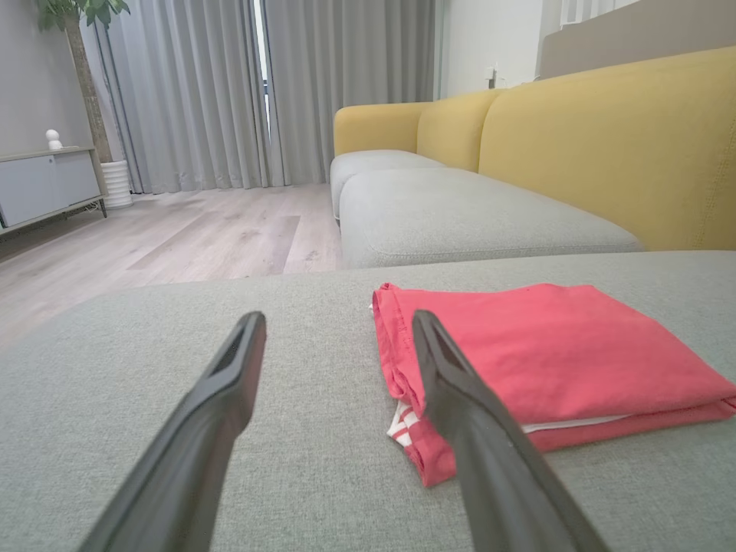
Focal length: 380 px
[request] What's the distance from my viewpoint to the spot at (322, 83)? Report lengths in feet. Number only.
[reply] 11.3
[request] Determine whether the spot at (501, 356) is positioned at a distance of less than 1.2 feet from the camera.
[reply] Yes
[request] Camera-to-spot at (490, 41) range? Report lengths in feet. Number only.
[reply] 7.4
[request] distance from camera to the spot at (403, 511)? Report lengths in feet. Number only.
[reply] 0.6
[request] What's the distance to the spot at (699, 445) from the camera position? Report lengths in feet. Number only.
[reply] 0.7
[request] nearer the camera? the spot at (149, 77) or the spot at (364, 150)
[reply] spot at (364, 150)
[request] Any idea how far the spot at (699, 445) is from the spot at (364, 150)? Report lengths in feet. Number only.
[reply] 9.2
